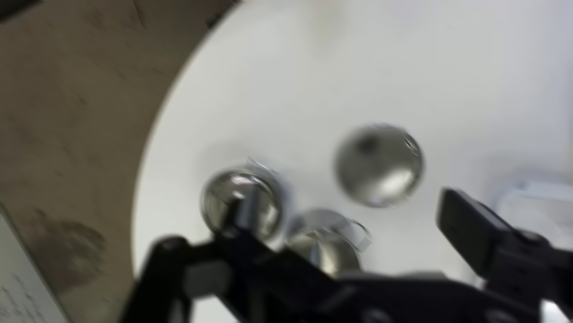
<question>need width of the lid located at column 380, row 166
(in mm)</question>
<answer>Something like 103 millimeters.</answer>
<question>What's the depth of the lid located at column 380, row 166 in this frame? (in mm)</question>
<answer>Roughly 389 millimeters from the viewpoint.</answer>
